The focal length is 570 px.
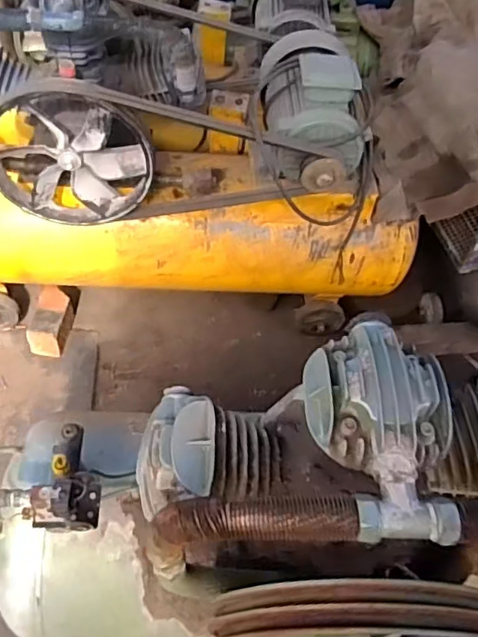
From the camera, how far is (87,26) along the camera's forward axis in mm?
1000

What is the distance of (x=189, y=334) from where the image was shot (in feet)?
5.70

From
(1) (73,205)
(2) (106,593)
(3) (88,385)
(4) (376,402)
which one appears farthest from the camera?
(3) (88,385)

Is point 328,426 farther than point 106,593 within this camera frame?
No

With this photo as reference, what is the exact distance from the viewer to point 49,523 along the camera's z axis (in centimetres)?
79.8

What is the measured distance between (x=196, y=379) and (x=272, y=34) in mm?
980

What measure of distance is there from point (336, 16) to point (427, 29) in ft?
1.01

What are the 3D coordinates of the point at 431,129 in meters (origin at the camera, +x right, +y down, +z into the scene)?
(0.491, -0.484, 1.459)

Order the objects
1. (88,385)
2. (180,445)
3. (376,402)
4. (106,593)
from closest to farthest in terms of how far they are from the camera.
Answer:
(376,402), (180,445), (106,593), (88,385)

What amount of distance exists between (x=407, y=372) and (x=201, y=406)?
0.25 meters

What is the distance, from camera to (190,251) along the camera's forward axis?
4.759 ft

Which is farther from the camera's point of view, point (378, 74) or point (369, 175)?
point (378, 74)

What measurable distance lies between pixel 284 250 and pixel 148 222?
35.1 cm

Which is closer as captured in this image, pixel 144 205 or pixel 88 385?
pixel 144 205

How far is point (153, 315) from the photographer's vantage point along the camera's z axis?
1.76 meters

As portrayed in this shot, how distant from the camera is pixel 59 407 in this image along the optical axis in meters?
1.54

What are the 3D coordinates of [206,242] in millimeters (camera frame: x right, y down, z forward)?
(-84, -194, 1441)

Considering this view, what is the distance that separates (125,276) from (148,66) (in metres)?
0.53

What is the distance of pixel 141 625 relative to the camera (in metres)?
0.96

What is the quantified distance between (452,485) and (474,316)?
0.97m

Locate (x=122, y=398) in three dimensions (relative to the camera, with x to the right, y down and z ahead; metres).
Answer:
(-0.328, 0.221, 1.609)

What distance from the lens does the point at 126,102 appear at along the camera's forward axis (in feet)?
3.50

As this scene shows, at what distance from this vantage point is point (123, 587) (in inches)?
37.10
